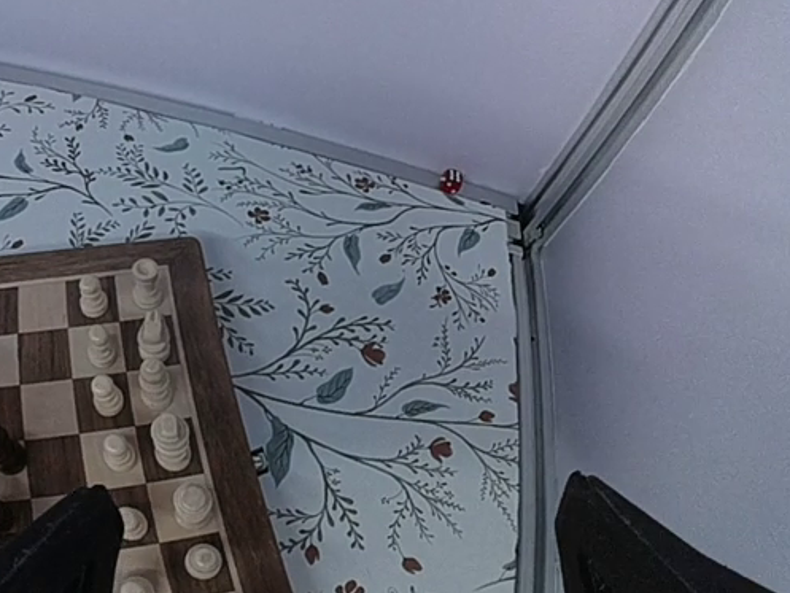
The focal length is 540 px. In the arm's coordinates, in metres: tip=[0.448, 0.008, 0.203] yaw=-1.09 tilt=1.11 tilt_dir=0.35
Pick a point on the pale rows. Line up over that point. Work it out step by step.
Pale rows: at (143, 390)
Where the gripper would land: (250, 567)
Gap right in the image ≈ -0.059 m
Gap up in the image ≈ 0.084 m
Image right, in the arm's axes = (cos(yaw), sin(yaw)) = (cos(-1.09), sin(-1.09)) = (0.462, -0.887)
Image up, in the arm's axes = (-sin(yaw), cos(yaw)) = (0.887, 0.462)
Move = gap right * image right + gap up * image up = -0.059 * (0.462, -0.887) + 0.084 * (0.887, 0.462) = (0.047, 0.091) m
Goal = tip + move = (0.448, 0.008) + (0.047, 0.091) = (0.495, 0.099) m
Length of the move = sqrt(0.047^2 + 0.091^2) = 0.102 m
Already lined up (within 0.02 m)? 0.102 >= 0.02, so no
